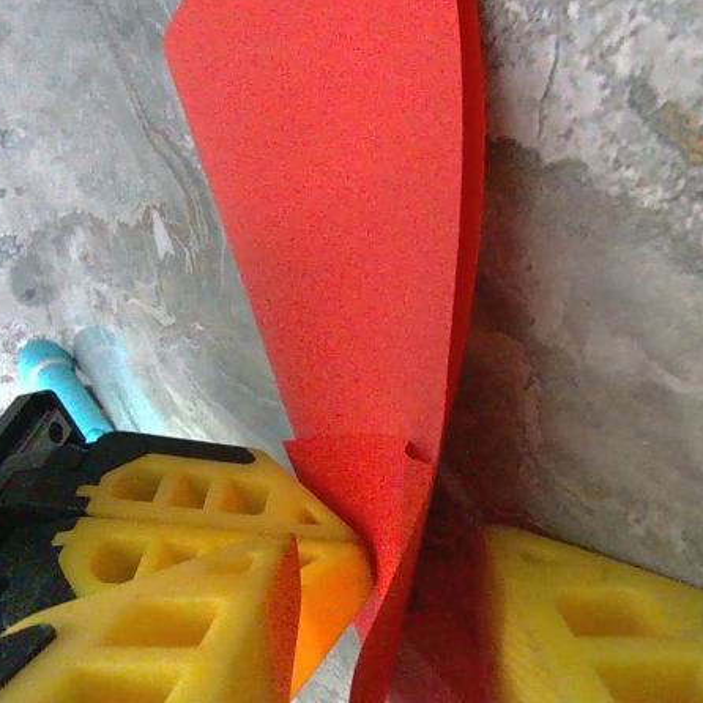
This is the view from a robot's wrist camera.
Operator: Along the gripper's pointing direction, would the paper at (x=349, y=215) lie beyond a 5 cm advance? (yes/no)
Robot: no
